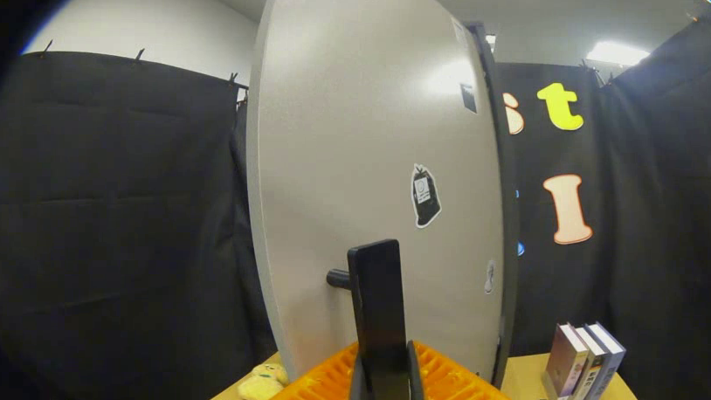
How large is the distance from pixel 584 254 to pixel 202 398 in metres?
1.715

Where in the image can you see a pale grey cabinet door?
(359, 159)

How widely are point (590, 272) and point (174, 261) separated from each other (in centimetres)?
161.3

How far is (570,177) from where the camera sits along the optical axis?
847 mm

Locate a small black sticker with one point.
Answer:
[424, 196]

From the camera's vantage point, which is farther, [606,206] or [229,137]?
[229,137]

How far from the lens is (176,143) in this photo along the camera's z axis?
1002 mm

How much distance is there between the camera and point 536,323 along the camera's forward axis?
0.847 metres

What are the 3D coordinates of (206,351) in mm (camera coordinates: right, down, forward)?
(-657, 696, 920)

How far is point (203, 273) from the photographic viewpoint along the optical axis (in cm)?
103.9

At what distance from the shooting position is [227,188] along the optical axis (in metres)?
1.211

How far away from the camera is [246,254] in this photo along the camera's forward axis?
1.165 m

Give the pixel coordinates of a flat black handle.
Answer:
[379, 316]

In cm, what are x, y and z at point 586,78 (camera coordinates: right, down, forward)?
(91.6, -62.0, 78.7)

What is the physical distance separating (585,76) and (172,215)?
70.54 inches

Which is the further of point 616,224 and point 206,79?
point 206,79

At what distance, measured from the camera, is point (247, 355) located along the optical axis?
104.8cm

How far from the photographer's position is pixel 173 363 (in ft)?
2.566

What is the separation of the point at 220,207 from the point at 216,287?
1.297 ft
